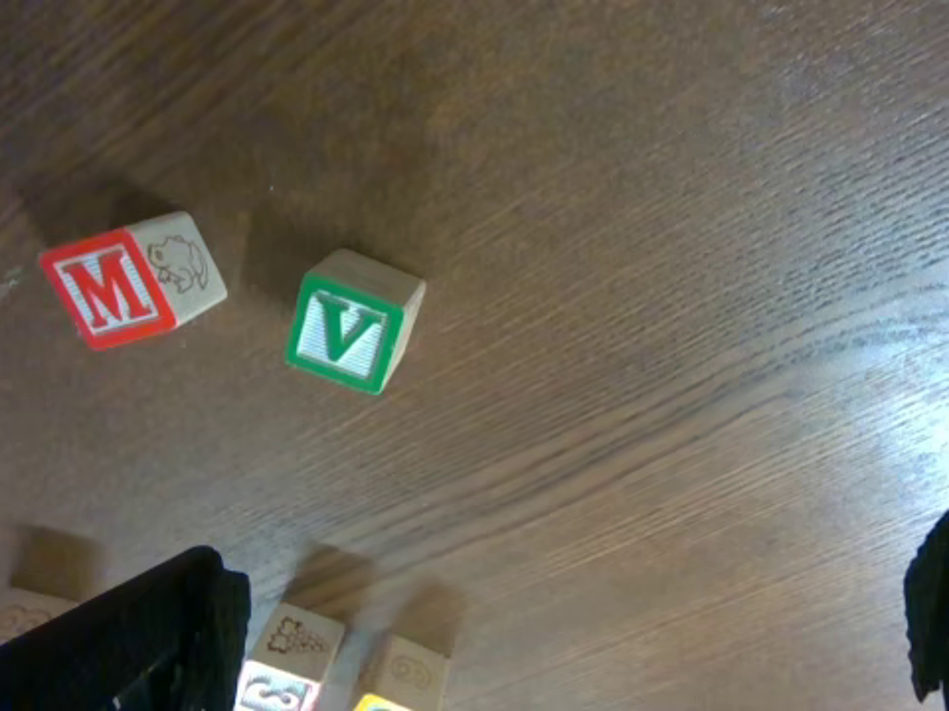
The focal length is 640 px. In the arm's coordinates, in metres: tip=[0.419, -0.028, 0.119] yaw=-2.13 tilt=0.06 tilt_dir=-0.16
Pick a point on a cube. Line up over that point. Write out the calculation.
Cube: pixel (402, 680)
Where the gripper would land: (554, 319)
Gap right in the picture ≈ -0.059 m
Gap up in the picture ≈ -0.145 m
Picture right, in the arm's axes = (cos(yaw), sin(yaw)) = (cos(-2.13), sin(-2.13)) = (-0.531, -0.848)
Picture up, in the arm's axes = (-sin(yaw), cos(yaw)) = (0.848, -0.531)
Move = gap right × picture right + gap up × picture up = -0.059 × (-0.531, -0.848) + (-0.145) × (0.848, -0.531) = (-0.092, 0.127) m
New position = tip + move = (0.419, -0.028) + (-0.092, 0.127) = (0.327, 0.099) m
Length of the move = √((-0.092)² + 0.127²) = 0.157 m
Already lined up (within 0.02 m)? 0.157 ≥ 0.02, so no
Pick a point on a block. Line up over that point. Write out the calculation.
Block: pixel (135, 277)
Where the gripper would land: (554, 319)
Gap right in the picture ≈ -0.116 m
Gap up in the picture ≈ 0.022 m
Picture right, in the arm's axes = (cos(yaw), sin(yaw)) = (cos(-2.13), sin(-2.13)) = (-0.531, -0.848)
Picture up, in the arm's axes = (-sin(yaw), cos(yaw)) = (0.848, -0.531)
Move = gap right × picture right + gap up × picture up = -0.116 × (-0.531, -0.848) + 0.022 × (0.848, -0.531) = (0.080, 0.087) m
New position = tip + move = (0.419, -0.028) + (0.080, 0.087) = (0.499, 0.059) m
Length of the move = √(0.080² + 0.087²) = 0.118 m
Already lined up (within 0.02 m)? 0.118 ≥ 0.02, so no
